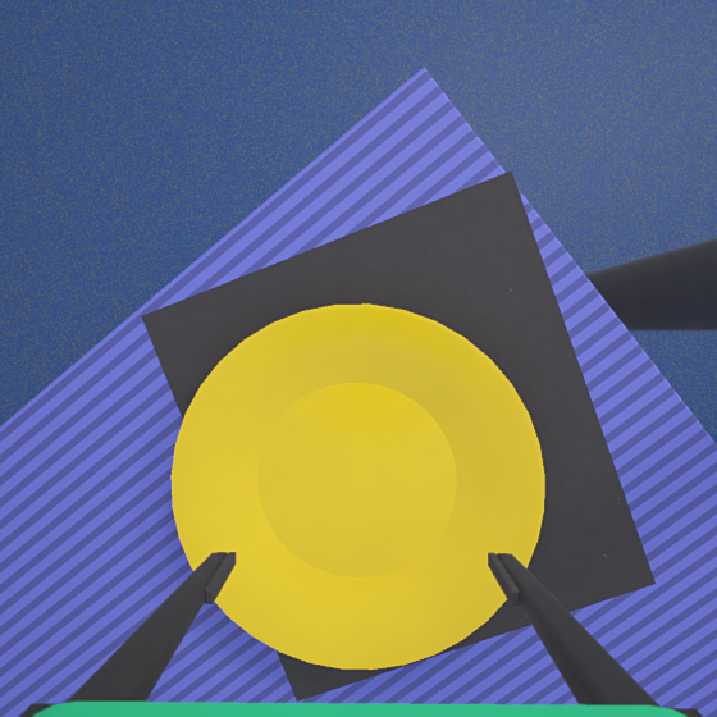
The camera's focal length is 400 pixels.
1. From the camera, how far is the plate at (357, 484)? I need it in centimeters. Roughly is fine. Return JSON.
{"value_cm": 24}
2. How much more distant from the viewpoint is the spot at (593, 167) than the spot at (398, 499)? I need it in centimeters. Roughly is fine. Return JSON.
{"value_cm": 64}
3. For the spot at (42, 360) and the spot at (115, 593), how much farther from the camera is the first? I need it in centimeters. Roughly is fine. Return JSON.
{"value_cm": 70}
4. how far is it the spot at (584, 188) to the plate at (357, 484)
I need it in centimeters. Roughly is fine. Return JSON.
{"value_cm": 93}
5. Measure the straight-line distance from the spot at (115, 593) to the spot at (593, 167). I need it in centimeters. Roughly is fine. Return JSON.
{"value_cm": 108}
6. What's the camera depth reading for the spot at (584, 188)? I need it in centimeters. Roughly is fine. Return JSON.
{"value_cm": 89}
